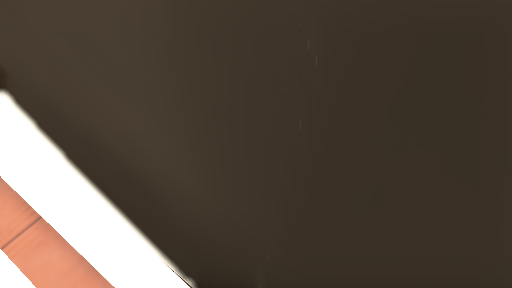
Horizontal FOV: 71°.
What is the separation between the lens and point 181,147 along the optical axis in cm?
28.5

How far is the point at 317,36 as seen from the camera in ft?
0.429

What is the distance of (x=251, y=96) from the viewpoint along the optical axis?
0.181m

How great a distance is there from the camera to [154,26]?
195 millimetres

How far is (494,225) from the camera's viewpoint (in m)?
0.136

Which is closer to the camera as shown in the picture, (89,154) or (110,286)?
(89,154)

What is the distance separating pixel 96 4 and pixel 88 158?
0.392 metres

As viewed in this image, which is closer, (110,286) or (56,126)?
(56,126)

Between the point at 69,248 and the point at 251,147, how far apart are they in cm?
74.7

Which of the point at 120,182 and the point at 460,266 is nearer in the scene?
the point at 460,266

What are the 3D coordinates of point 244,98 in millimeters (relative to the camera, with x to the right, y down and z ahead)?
(-6, -24, 186)

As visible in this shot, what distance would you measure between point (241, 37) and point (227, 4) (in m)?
0.015

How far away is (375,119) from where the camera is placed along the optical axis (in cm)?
13.9

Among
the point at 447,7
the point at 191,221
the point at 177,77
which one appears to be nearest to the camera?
the point at 447,7

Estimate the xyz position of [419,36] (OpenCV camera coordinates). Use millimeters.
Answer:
(49, -32, 107)

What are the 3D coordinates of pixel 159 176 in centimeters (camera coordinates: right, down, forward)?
(-10.1, 3.4, 37.7)

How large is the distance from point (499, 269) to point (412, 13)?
4.54 inches

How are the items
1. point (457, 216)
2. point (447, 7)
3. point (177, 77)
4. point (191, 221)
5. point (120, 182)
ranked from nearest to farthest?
point (447, 7), point (457, 216), point (177, 77), point (191, 221), point (120, 182)

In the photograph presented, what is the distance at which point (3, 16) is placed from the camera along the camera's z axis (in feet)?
1.174

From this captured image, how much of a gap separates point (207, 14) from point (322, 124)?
7.1 centimetres

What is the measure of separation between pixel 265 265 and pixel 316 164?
0.196m

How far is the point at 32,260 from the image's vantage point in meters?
0.776

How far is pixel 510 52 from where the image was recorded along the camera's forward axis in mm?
95
